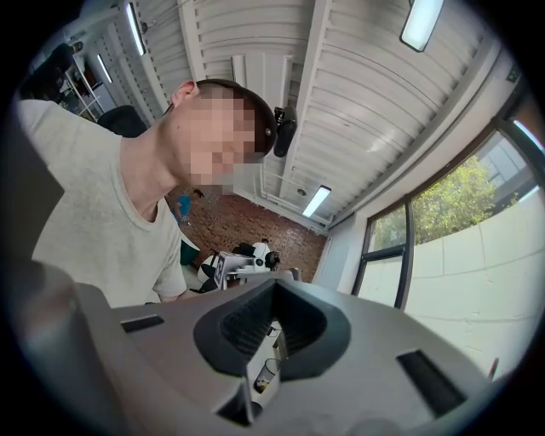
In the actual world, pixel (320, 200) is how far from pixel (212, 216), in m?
2.87 metres.

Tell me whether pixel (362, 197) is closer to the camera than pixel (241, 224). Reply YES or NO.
YES.

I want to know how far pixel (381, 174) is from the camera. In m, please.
1.63 metres.

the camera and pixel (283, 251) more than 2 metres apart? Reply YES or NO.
YES.

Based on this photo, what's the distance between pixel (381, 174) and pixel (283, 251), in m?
2.70 metres.

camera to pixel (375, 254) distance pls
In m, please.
1.61 metres.

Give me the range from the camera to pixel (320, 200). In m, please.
2.28 metres.

